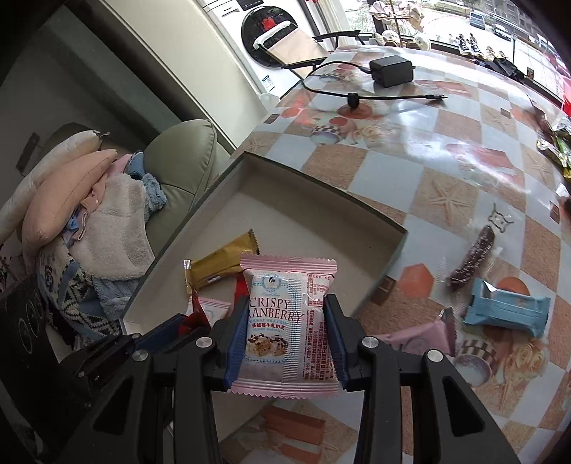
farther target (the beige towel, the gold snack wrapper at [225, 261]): the beige towel
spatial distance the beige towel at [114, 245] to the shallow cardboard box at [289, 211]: 50.1 cm
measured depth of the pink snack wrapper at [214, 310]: 19.8 cm
